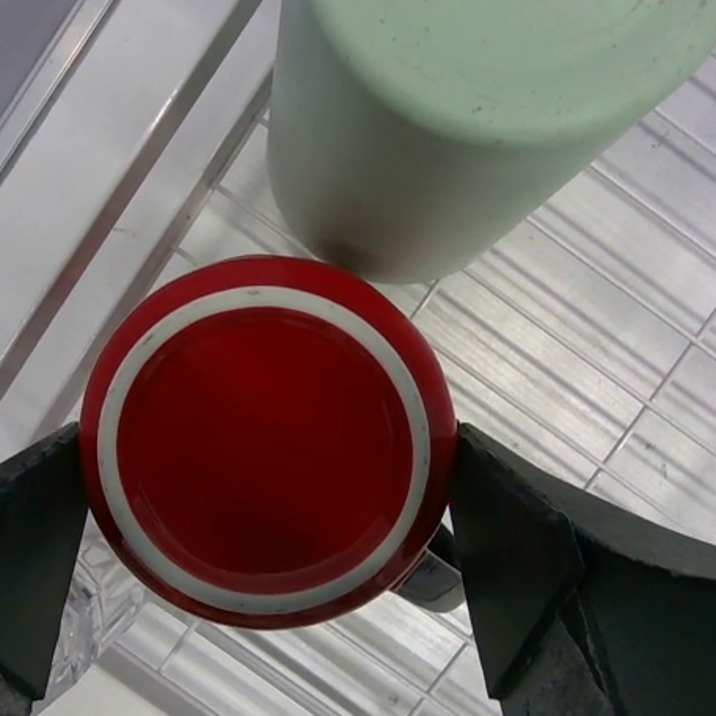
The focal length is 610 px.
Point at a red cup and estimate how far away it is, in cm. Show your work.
Location: (264, 432)
Edge pixels: (80, 419), (452, 465)
Size in the image = √((452 − 80)² + (465 − 419)²) = 375 px
Real size ≈ 7.9 cm
Depth = focal length × real size ÷ size in the image = 610 × 7.9 ÷ 375 = 12.9 cm
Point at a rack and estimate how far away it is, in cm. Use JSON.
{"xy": [668, 299], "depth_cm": 25.0}
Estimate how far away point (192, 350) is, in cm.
12.6
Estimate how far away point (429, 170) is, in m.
0.095
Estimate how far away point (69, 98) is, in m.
0.254
